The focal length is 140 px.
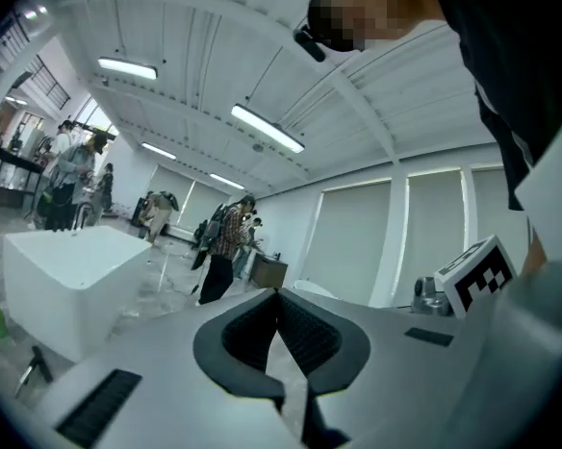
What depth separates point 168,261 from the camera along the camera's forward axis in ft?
8.660

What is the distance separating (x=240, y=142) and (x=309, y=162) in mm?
1504

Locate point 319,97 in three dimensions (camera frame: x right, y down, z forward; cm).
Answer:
(49.7, -160.0, 145.5)

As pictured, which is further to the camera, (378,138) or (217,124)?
(217,124)

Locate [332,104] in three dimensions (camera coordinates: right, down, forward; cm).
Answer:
(67.9, -154.1, 149.5)

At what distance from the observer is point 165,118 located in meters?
2.339

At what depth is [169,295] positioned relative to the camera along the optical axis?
1.566 meters

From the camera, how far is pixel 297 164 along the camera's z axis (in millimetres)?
3210

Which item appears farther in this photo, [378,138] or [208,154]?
[208,154]

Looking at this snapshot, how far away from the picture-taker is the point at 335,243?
2.654 m

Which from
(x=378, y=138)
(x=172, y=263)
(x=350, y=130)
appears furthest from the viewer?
(x=172, y=263)

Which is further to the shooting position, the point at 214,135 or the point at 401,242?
the point at 214,135

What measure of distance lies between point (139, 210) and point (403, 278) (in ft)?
23.612

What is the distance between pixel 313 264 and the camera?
9.545 feet

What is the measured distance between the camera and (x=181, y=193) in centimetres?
427.9

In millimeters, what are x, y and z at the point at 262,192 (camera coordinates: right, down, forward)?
(-678, -1154, 5168)

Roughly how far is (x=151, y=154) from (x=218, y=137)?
9.879 feet

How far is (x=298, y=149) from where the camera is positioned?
213.9cm

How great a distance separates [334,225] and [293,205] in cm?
144.2

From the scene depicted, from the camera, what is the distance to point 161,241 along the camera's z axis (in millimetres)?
3842

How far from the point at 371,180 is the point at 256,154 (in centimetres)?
254.9

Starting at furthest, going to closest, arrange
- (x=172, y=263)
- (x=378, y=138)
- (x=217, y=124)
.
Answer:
(x=172, y=263)
(x=217, y=124)
(x=378, y=138)

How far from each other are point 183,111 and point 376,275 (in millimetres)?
4253
